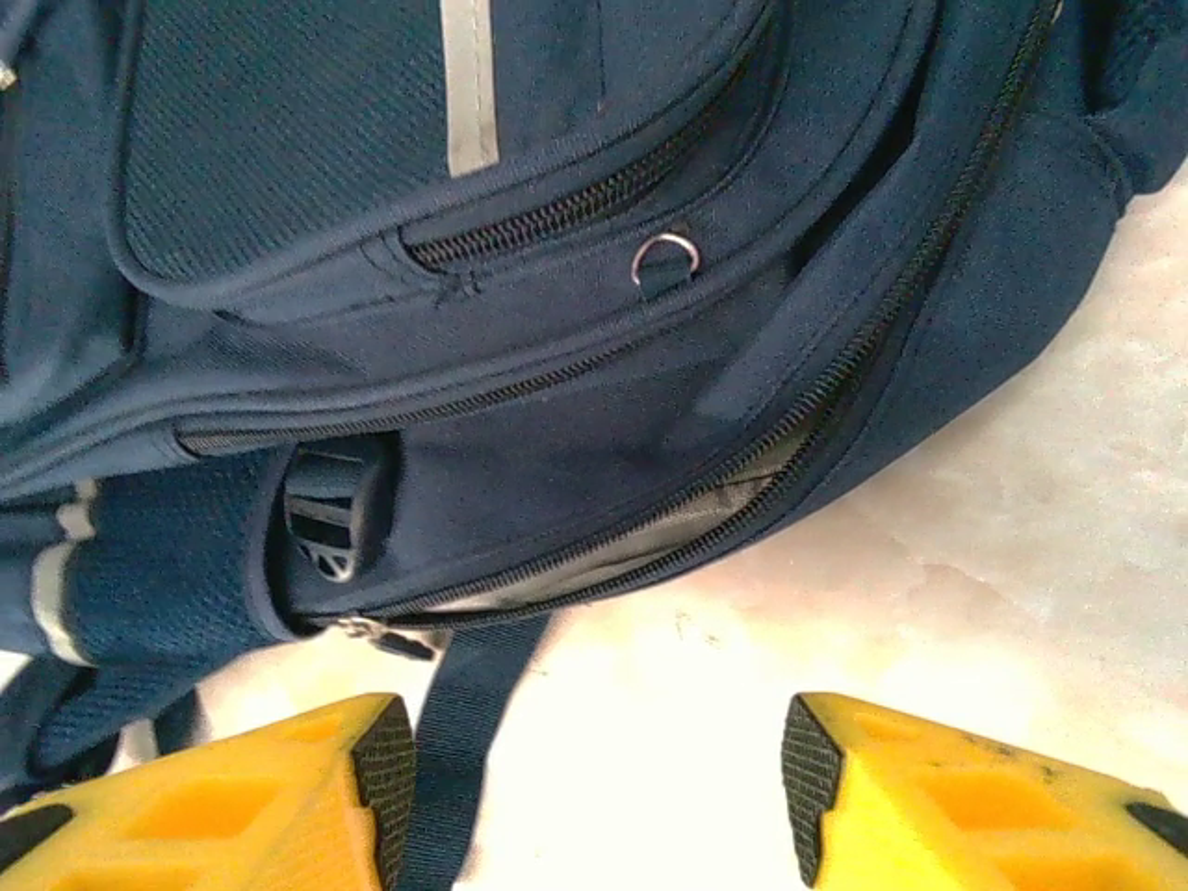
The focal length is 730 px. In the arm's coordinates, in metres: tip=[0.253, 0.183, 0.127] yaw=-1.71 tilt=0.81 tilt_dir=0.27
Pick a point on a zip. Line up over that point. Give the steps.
Zip: pixel (687, 522)
Going straight down, the gripper lands at: (764, 693)
Error right in the image ≈ -0.009 m
Error up in the image ≈ 0.040 m
Image right, in the arm's axes = (cos(yaw), sin(yaw)) = (cos(-1.71), sin(-1.71)) = (-0.139, -0.990)
Image up, in the arm's axes = (-sin(yaw), cos(yaw)) = (0.990, -0.139)
Move = error right * image right + error up * image up = -0.009 * (-0.139, -0.990) + 0.040 * (0.990, -0.139) = (0.041, 0.003) m
Goal = tip + move = (0.253, 0.183) + (0.041, 0.003) = (0.294, 0.186) m
Distance to move = sqrt(0.041^2 + 0.003^2) = 0.041 m
Lined up to begin with (within 0.02 m)? 0.041 >= 0.02, so no
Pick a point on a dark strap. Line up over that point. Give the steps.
Dark strap: pixel (455, 745)
Going straight down, the gripper lands at: (764, 693)
Error right in the image ≈ -0.094 m
Error up in the image ≈ -0.015 m
Image right, in the arm's axes = (cos(yaw), sin(yaw)) = (cos(-1.71), sin(-1.71)) = (-0.139, -0.990)
Image up, in the arm's axes = (-sin(yaw), cos(yaw)) = (0.990, -0.139)
Move = error right * image right + error up * image up = -0.094 * (-0.139, -0.990) + (-0.015) * (0.990, -0.139) = (-0.002, 0.095) m
Goal = tip + move = (0.253, 0.183) + (-0.002, 0.095) = (0.251, 0.278) m
Distance to move = sqrt((-0.002)^2 + 0.095^2) = 0.095 m
Lined up to begin with (within 0.02 m)? 0.095 >= 0.02, so no
